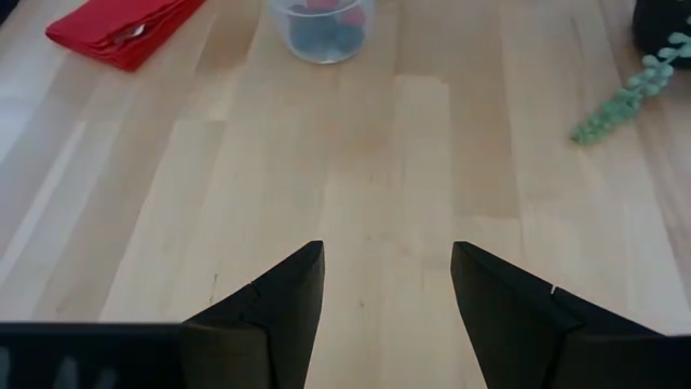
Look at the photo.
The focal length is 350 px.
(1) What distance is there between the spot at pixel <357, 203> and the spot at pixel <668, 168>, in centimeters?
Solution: ~23.7 cm
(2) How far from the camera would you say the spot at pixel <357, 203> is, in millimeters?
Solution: ~260 mm
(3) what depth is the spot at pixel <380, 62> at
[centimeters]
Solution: ~32.1 cm
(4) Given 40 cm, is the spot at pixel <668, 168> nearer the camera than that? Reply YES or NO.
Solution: YES
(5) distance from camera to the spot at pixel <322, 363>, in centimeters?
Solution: ~21.3 cm
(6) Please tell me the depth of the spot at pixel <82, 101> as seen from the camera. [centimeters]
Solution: ~31.5 cm
